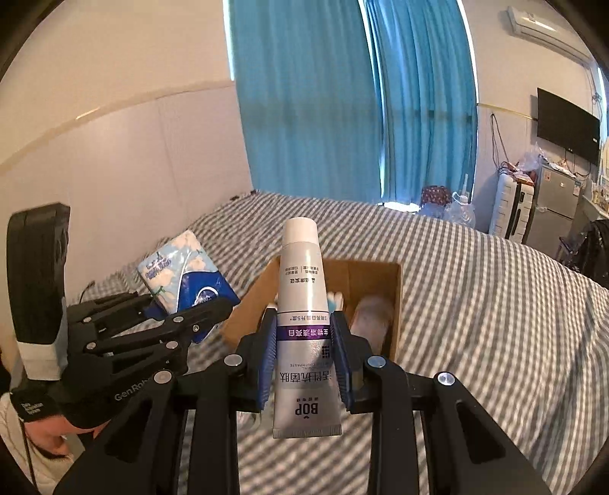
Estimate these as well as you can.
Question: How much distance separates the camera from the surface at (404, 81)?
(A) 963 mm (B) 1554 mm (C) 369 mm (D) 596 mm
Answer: (B)

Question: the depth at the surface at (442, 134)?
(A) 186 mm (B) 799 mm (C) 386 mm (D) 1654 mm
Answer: (D)

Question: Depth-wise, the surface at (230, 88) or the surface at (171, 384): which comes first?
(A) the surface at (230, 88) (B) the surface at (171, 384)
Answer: (B)

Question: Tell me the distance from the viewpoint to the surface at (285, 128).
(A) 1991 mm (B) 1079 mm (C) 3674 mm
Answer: (B)

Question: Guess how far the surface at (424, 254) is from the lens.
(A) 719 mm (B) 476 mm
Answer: (B)

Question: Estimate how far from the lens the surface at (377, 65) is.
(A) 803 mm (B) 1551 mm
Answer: (B)

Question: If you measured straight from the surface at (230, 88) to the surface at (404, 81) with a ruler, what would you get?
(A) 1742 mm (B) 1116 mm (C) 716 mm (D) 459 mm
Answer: (A)

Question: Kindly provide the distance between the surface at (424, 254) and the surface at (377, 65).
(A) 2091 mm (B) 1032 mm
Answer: (A)

